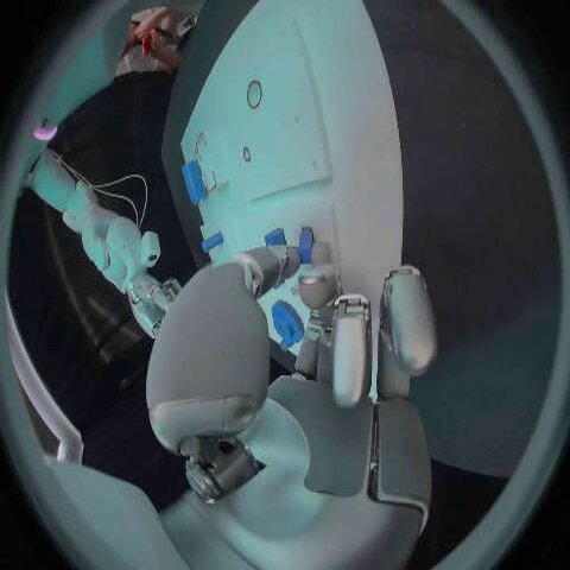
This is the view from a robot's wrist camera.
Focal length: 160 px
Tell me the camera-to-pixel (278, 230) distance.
I'd say 16.2cm.
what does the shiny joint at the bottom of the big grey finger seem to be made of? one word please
metal
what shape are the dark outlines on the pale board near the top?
round, like rings
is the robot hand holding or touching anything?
it looks like its fingers are at a small blue piece on the board.
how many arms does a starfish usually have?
most starfish have five arms, though some kinds have more.
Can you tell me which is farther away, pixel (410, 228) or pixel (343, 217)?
Pixel (343, 217) is the more distant one.
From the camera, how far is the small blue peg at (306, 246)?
Maybe 13.7cm.
